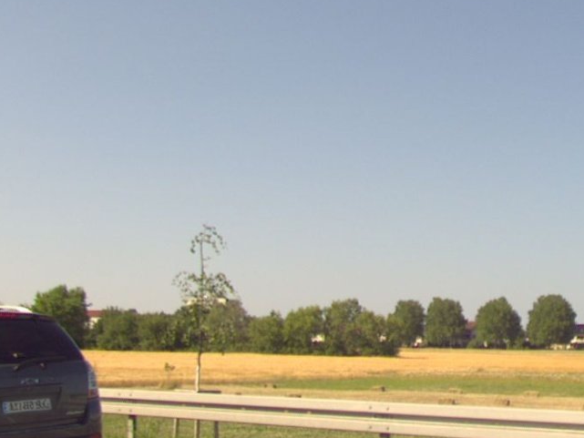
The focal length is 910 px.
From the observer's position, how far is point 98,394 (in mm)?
6758

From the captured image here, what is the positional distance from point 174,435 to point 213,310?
8.58 metres

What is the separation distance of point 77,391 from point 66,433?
29cm

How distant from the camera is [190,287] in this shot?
48.3 ft

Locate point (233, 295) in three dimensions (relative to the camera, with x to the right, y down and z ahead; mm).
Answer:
(-956, 1245, 15320)

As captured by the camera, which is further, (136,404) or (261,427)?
(261,427)

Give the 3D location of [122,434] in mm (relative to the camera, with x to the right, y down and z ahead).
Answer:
(-1245, 1558, 6833)

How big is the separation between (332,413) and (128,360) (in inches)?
121

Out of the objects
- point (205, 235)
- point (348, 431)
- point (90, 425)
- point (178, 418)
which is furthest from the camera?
point (205, 235)

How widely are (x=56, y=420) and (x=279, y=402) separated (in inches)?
147

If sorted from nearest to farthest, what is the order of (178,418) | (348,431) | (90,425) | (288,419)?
(90,425) < (178,418) < (348,431) < (288,419)

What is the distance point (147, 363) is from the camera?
23.6 feet

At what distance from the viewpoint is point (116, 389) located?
683 cm

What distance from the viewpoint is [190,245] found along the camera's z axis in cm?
1557

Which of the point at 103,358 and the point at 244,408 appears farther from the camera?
the point at 244,408

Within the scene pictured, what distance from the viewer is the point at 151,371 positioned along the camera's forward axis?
7.20 metres

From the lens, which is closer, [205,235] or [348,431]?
[348,431]

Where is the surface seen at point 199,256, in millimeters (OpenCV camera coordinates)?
(-1488, 612, 15340)

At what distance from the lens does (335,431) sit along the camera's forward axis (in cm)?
928

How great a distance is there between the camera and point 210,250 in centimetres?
1525

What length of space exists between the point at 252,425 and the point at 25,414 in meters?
3.97

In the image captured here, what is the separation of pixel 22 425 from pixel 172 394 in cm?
124

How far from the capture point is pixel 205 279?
14.6m
